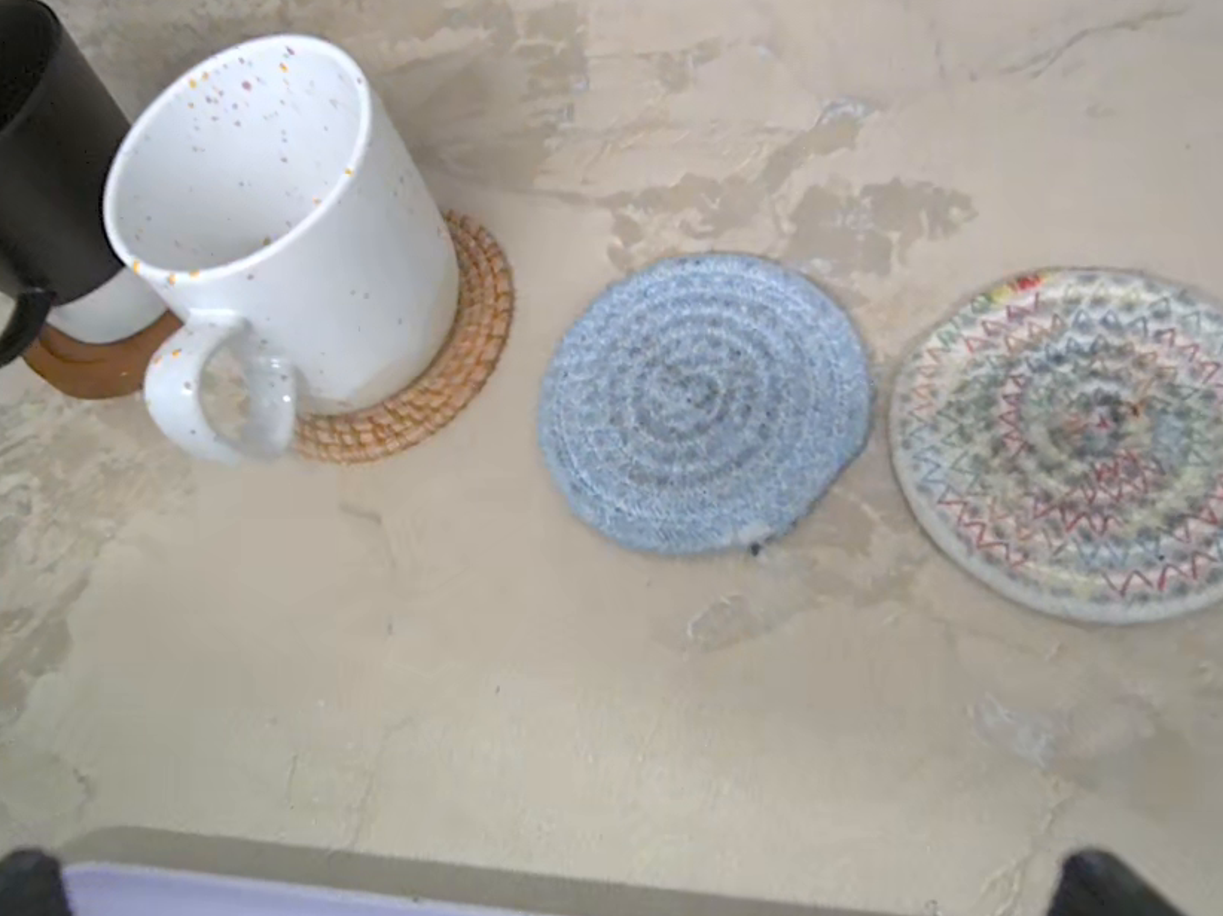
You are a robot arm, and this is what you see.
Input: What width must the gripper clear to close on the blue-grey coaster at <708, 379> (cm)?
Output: 10.1 cm.
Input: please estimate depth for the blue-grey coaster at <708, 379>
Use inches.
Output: 13.0 in.
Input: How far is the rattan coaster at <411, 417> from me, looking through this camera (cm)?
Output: 36.1 cm.
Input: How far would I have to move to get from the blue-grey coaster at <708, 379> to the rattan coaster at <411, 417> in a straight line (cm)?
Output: 10.7 cm.
